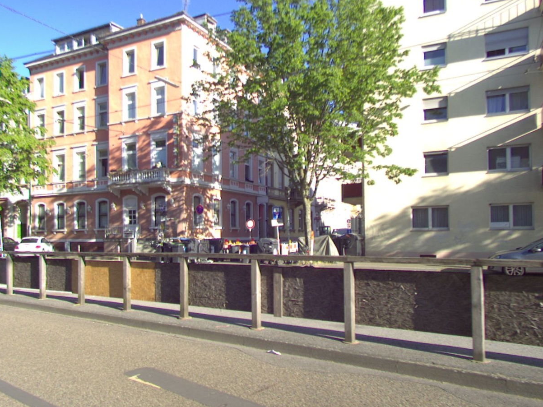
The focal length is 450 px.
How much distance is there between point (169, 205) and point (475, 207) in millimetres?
17972

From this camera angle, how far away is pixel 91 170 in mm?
33758

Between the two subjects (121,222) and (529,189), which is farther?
(121,222)

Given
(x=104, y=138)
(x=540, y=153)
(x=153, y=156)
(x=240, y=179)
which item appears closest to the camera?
(x=540, y=153)

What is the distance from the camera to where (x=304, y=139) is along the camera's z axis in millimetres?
19739

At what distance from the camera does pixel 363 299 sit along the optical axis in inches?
221

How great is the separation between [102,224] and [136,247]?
780 centimetres

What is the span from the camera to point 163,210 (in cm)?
2741

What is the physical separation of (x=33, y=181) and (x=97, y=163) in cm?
484

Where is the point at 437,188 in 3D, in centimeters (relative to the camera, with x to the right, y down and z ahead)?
(847, -70, 2429)

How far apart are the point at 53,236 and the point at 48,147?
309 inches

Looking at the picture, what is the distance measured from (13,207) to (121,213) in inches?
506

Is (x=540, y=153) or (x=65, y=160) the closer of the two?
(x=540, y=153)

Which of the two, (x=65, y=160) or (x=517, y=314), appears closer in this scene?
(x=517, y=314)

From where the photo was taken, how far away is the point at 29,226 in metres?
36.2

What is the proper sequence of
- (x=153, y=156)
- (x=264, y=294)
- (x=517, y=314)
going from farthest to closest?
(x=153, y=156) > (x=264, y=294) > (x=517, y=314)

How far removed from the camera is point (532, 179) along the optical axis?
2276cm

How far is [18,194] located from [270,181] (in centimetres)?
2166

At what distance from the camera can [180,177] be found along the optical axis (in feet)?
97.4

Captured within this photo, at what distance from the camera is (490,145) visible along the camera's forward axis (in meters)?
23.6

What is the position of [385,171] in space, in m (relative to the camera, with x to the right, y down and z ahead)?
(5.33, -1.47, 22.10)

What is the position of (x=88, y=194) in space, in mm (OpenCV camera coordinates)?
(-14200, -686, 33732)

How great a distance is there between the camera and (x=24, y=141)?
32076 millimetres
